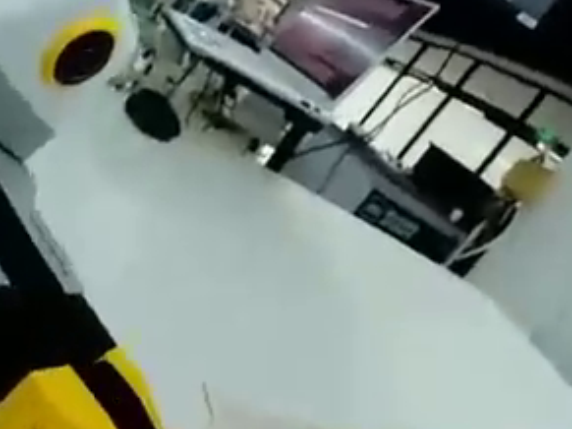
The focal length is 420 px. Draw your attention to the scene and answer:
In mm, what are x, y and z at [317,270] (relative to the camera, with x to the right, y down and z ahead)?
(35, 62, 458)

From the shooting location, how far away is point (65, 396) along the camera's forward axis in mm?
74

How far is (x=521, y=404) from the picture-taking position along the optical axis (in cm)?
48.0

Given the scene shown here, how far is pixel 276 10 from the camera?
4.940 m

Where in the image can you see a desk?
[246,61]

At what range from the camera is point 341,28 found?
2.273 feet

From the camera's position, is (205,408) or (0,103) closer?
(0,103)

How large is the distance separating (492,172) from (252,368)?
3993 millimetres

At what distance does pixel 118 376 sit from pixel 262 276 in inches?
10.07

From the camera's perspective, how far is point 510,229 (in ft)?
8.821

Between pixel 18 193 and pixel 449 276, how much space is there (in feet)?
3.165

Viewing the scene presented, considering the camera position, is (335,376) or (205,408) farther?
(335,376)

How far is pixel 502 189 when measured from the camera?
2.516 metres

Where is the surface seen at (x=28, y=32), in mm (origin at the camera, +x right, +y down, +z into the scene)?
(-75, -53, 93)

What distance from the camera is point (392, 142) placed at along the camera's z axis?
4727 mm

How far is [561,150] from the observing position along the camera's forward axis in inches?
123.35

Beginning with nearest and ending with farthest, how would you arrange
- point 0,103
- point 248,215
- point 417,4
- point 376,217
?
point 0,103 < point 248,215 < point 417,4 < point 376,217

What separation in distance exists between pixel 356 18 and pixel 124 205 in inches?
21.80
